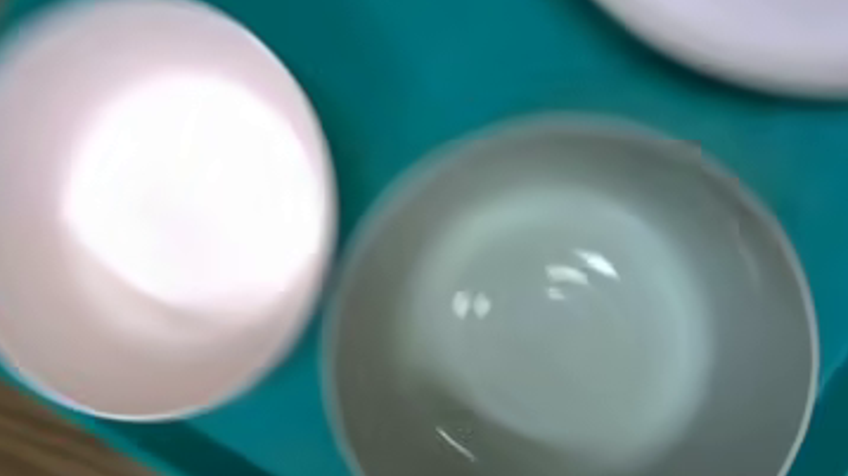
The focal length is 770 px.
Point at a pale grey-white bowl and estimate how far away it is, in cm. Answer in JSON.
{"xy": [572, 344], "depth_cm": 23.3}
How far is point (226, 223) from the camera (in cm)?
24.4
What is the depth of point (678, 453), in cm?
21.9
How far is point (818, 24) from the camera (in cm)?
20.6
